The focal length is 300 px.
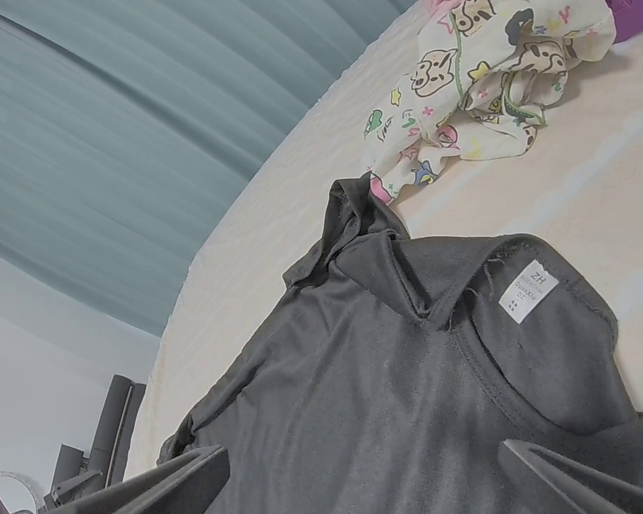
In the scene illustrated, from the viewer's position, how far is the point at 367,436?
16.5 centimetres

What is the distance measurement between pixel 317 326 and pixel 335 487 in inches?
5.63

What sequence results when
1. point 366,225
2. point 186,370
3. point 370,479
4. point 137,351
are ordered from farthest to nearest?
point 137,351, point 186,370, point 366,225, point 370,479

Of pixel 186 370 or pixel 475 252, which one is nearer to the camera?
pixel 475 252

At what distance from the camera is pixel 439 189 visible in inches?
9.57

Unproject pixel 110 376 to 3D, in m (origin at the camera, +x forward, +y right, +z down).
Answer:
(1.991, -1.697, 0.874)

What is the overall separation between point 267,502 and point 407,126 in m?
0.34

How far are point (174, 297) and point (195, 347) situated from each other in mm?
1777

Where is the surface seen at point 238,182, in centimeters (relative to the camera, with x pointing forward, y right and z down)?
(167.0, -46.6, -42.0)

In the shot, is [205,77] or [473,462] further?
[205,77]

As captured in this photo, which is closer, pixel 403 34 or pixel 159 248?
pixel 403 34

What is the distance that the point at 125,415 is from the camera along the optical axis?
1849 millimetres

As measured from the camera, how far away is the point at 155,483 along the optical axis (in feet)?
0.19

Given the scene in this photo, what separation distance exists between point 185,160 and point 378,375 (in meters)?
1.70

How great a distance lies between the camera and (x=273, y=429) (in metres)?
0.25

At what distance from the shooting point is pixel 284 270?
42.6 cm

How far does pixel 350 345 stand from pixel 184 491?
0.17m

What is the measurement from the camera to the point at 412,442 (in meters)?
0.14

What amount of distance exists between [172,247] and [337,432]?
201.5 centimetres

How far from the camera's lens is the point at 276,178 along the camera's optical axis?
2.729ft

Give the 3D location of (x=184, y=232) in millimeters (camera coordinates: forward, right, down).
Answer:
(1854, -877, -171)

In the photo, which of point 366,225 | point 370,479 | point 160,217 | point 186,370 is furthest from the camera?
point 160,217

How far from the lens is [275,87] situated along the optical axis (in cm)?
137.3
